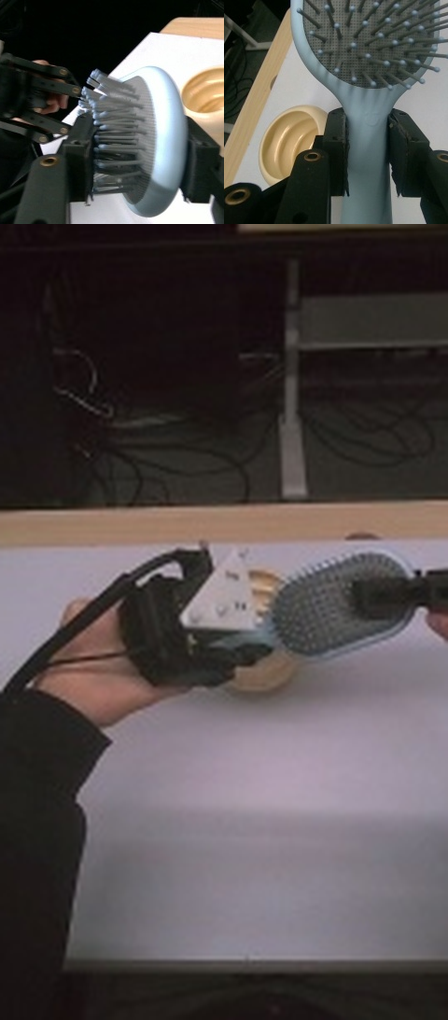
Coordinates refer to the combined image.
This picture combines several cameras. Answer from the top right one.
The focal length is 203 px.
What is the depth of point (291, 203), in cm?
5.1
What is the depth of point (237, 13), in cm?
178.1
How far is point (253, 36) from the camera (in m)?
1.925
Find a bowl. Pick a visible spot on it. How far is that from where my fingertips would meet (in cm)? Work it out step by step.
Where the fingertips would meet: pixel (366, 125), depth ≈ 11.4 cm
Bowl: pixel (291, 140), depth ≈ 27.6 cm
Ahead = object depth - fingertip depth = 27.6 - 11.4 = 16.2 cm
Right of the fingertips ≈ -8.8 cm
Down from the fingertips ≈ 3.1 cm
Distance = √(ahead² + right² + down²) = √(16.2² + (-8.8)² + 3.1²) = 18.7 cm
